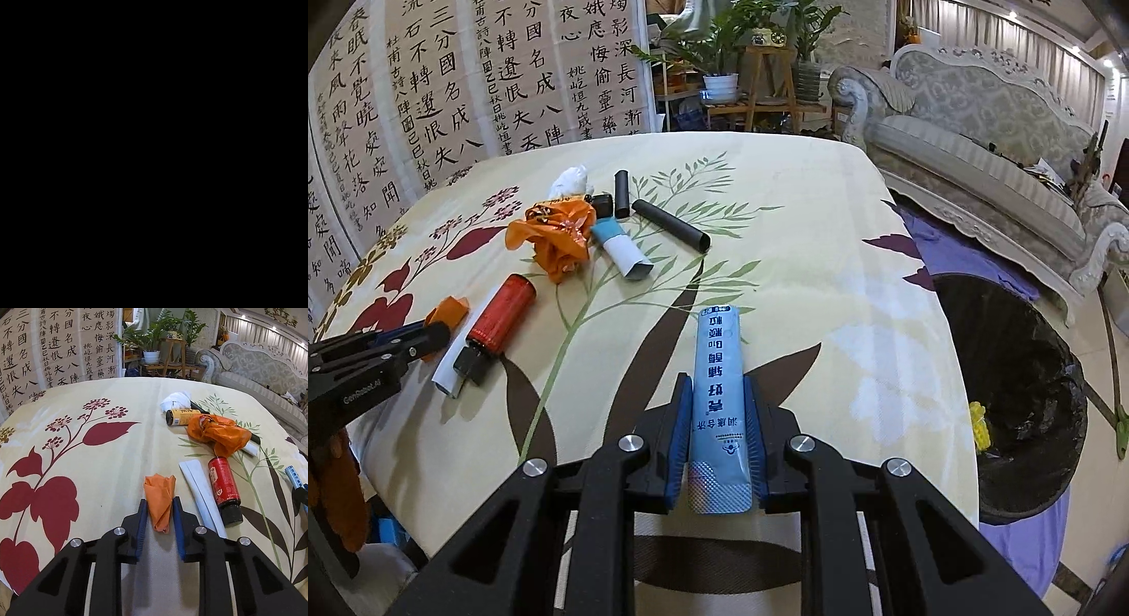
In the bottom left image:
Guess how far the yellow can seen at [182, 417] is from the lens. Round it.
20cm

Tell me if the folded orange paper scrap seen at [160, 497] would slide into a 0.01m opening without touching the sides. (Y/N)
N

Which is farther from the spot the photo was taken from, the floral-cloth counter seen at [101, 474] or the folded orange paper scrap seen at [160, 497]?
the floral-cloth counter

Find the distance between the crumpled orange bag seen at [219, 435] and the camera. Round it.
14cm

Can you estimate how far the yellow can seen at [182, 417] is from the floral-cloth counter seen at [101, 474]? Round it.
13cm

